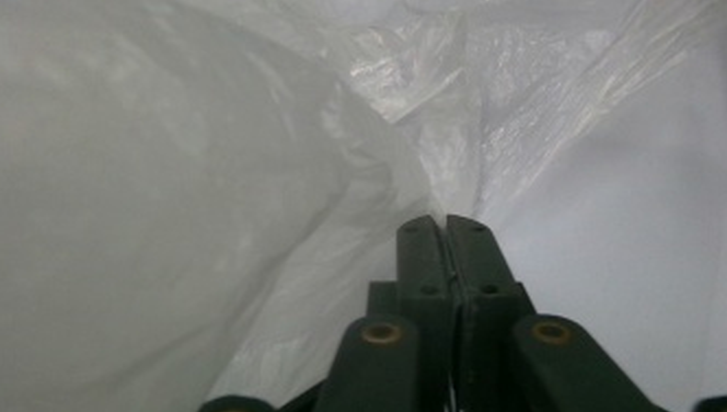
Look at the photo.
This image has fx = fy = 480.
The spot at (714, 323) — depth? A rough figure will do. -> 10 cm
camera to the spot at (644, 141) longer than camera to the spot at (633, 261)? -> yes
How far are the spot at (132, 163) and the spot at (412, 231) from each other? A rough figure will do. -> 12 cm
Work out whether the spot at (517, 334) or the spot at (463, 253) is the more distant one. -> the spot at (463, 253)
